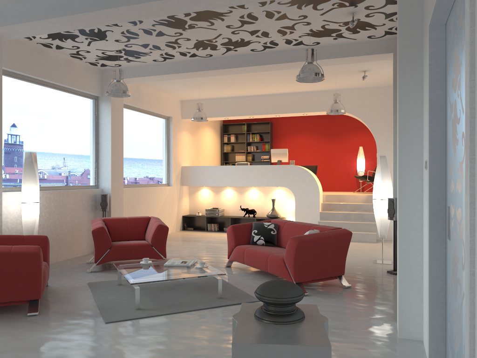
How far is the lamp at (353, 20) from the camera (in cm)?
527.7
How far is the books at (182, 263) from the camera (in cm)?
530.8
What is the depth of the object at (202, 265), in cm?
513.2
